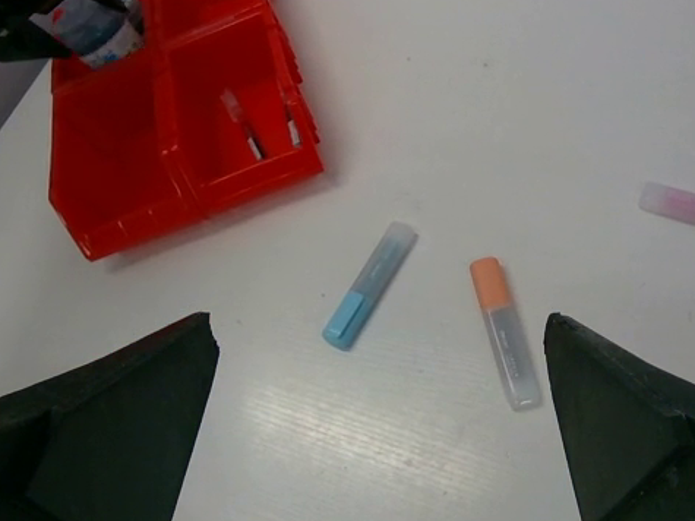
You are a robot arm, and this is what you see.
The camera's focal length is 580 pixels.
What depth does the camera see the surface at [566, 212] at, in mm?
The camera is 459 millimeters from the surface at [566, 212].
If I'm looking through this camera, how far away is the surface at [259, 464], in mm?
It's about 446 millimeters away.
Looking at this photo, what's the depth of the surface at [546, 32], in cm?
Roughly 55.0 centimeters from the viewpoint.
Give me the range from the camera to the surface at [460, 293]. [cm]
45.7 centimeters.
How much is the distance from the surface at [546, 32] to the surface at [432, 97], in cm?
Roughly 13.2 centimeters in a straight line.
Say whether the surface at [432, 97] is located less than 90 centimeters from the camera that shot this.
yes
